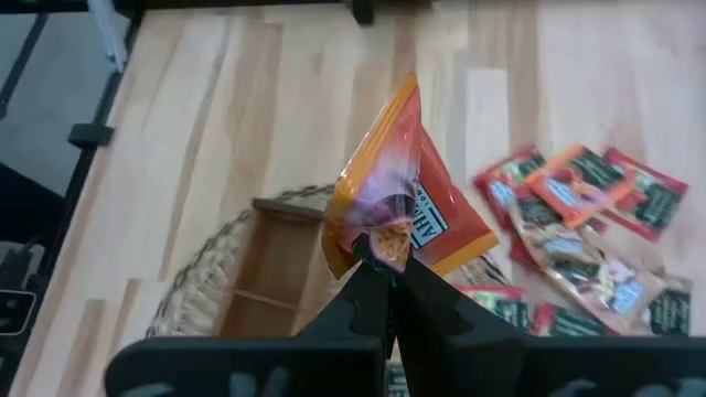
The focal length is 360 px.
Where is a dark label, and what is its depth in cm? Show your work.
Position in the image: (599, 175)
Endpoints: (577, 156), (611, 184)
Span in pixels = √((611 − 577)² + (184 − 156)²) = 44 px
Real span ≈ 4.1 cm
Depth = focal length × real span ÷ span in pixels = 360 × 4.1 ÷ 44 = 33.5 cm
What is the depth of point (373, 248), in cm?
9.5
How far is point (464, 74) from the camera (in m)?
0.41
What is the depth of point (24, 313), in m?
0.38
